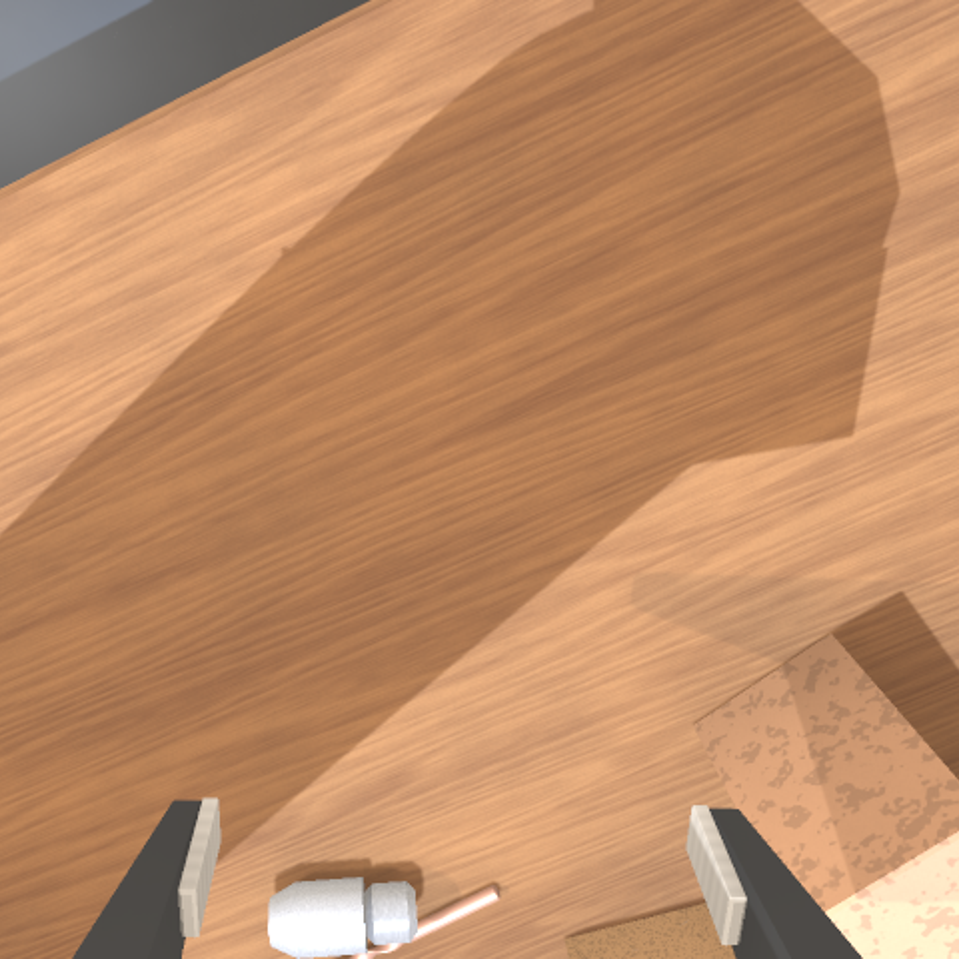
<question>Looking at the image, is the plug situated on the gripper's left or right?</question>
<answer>left</answer>
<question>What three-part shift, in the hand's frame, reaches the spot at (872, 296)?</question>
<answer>right: 3.9 inches, up: 2.2 inches, forward: 4.3 inches</answer>
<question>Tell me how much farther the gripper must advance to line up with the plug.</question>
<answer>3.5 inches</answer>
